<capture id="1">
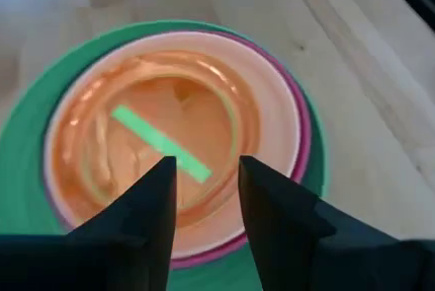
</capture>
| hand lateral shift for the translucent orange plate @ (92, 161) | Left: 7 cm |
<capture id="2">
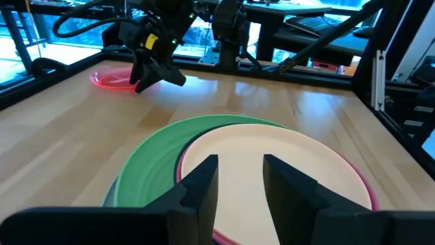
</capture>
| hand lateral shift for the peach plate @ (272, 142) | Right: 6 cm |
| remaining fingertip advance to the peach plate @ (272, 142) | 17 cm |
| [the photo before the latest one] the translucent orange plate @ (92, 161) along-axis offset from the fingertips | 12 cm |
